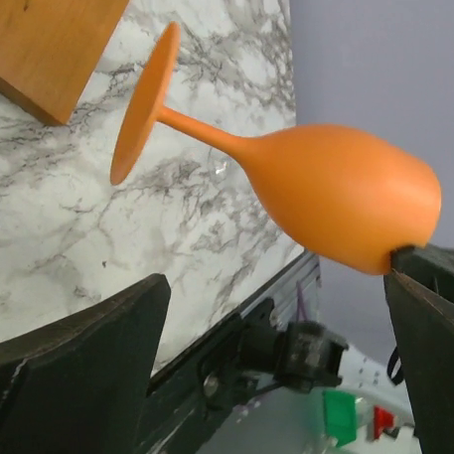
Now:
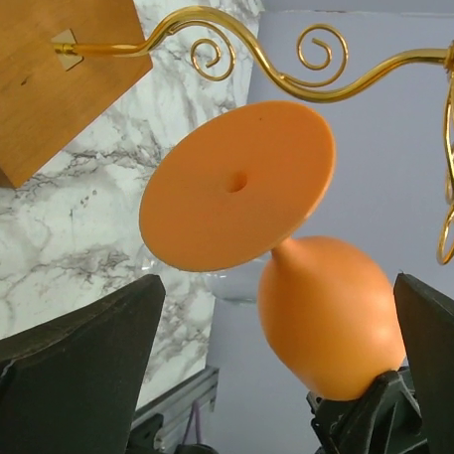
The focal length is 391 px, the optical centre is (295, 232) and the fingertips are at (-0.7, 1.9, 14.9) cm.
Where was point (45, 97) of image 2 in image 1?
[54, 18]
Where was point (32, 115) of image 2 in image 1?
[50, 43]
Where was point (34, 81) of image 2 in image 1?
[35, 3]
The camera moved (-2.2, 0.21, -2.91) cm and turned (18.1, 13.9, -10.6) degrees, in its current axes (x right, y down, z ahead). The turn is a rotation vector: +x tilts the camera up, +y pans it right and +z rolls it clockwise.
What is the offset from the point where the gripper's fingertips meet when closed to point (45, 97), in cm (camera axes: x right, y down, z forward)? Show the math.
Match in image 1: (54, 18)
Lens distortion: small
With the camera's turn undone = (54, 18) rotated by (-18.1, -13.9, 10.6) degrees = (-16, 87)
Parallax in x = -16 - 45 = -61 px
Pixels from centre = -16 - 295 = -311 px
Depth = (focal length * move right - pixels from centre * move ahead) / parallax = (391 * (-2.2) - (-311) * (-2.91)) / (-61) = (-860.2 - 905.01) / (-61) = -1765.21 / (-61) = 28.9 cm
Right of the camera ≈ -18.8 cm
Down from the camera ≈ -10.1 cm
From the fingertips = (right, down, depth) - fingertips = (-18.8, -10.1, 28.9) - (-0.7, 1.9, 14.9) = (-18.1, -12.0, 14.0) cm
Is that point where the fingertips would close? no
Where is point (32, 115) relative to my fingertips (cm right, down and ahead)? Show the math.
Match in image 1: (50, 43)
Lens distortion: small
With the camera's turn undone = (50, 43) rotated by (-18.1, -13.9, 10.6) degrees = (-31, 107)
Parallax in x = -31 - 32 = -63 px
Pixels from centre = -31 - 295 = -326 px
Depth = (focal length * move right - pixels from centre * move ahead) / parallax = (391 * (-2.2) - (-326) * (-2.91)) / (-63) = (-860.2 - 948.66) / (-63) = -1808.86 / (-63) = 28.7 cm
Right of the camera ≈ -19.6 cm
Down from the camera ≈ -8.7 cm
From the fingertips = (right, down, depth) - fingertips = (-19.6, -8.7, 28.7) - (-0.7, 1.9, 14.9) = (-18.9, -10.6, 13.8) cm
Is that point where the fingertips would close? no
